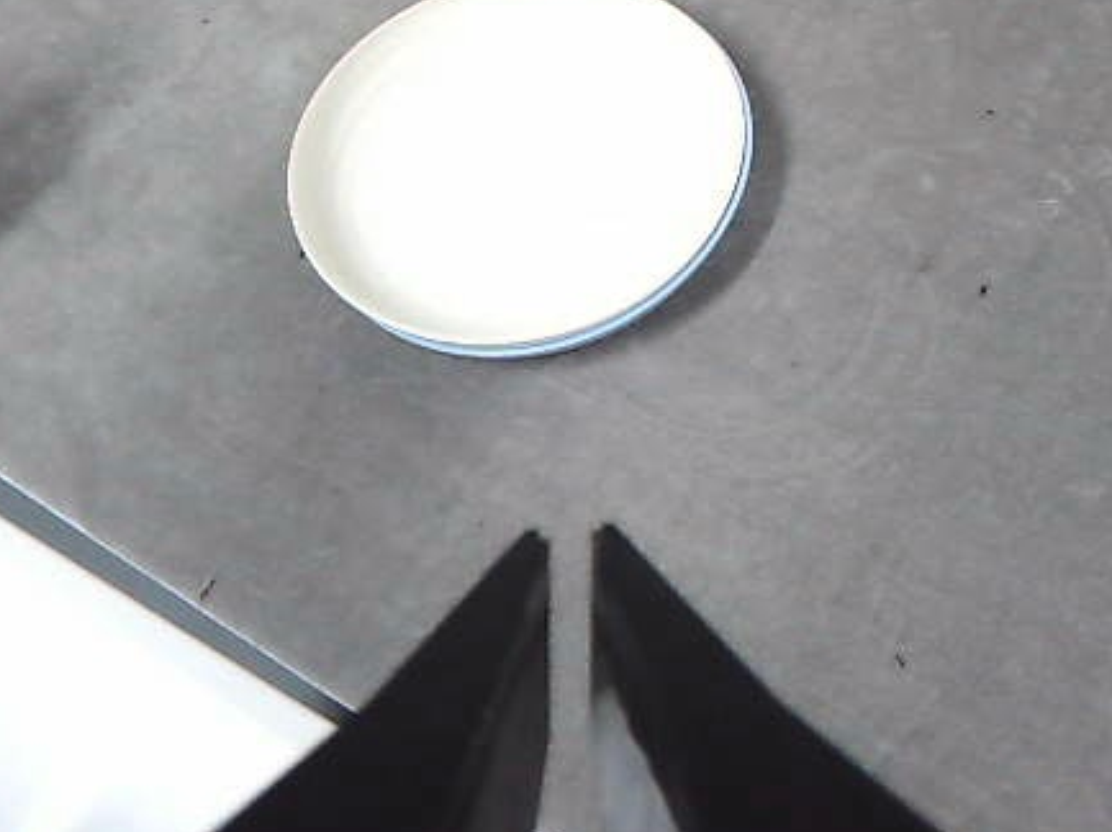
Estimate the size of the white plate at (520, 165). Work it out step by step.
Real size ≈ 19.7 cm
Edges: (368, 314), (675, 7)
Size in pixels = √((675 - 368)² + (314 - 7)²) = 434 px
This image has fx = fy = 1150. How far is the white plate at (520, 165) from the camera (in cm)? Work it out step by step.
Distance from the camera = focal length × real size / size in pixels = 1150 × 19.7 / 434 = 52.2 cm
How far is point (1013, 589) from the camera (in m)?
0.397
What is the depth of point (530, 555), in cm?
11.7
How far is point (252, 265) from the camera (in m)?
0.548
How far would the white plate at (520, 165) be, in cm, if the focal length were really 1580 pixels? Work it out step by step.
Distance from the camera = focal length × real size / size in pixels = 1580 × 19.7 / 434 = 71.7 cm
